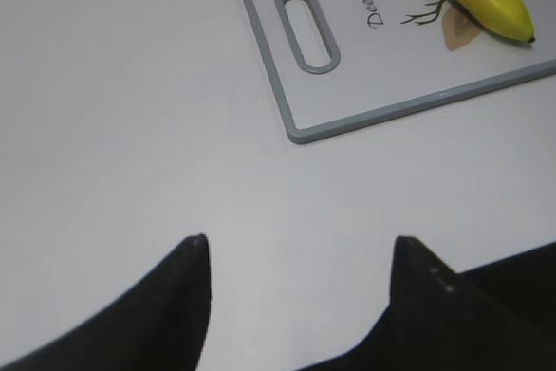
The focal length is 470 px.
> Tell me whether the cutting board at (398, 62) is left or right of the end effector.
right
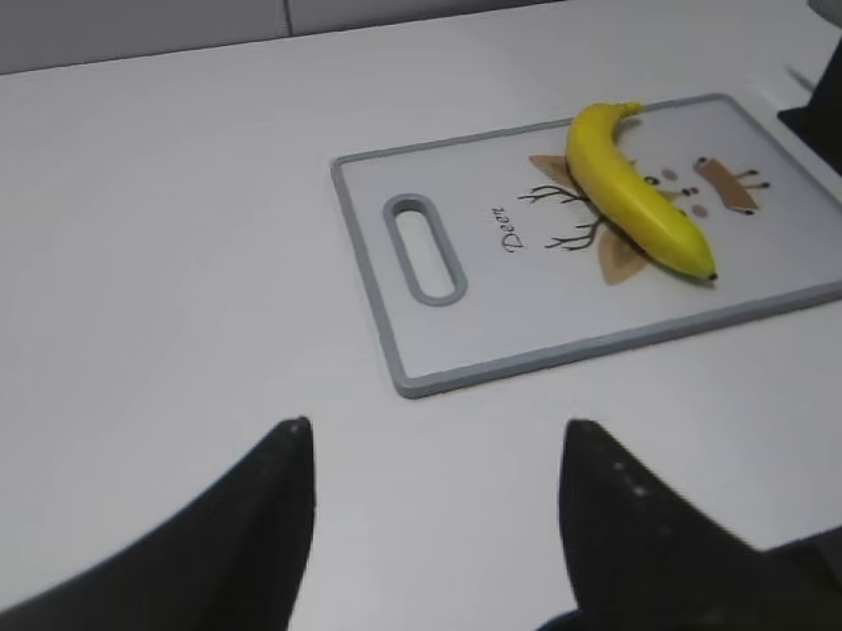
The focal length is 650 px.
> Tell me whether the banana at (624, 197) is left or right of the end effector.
right
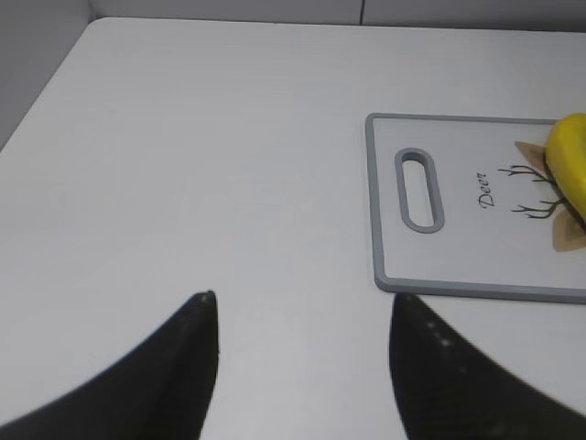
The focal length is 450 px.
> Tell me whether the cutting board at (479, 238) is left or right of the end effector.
right
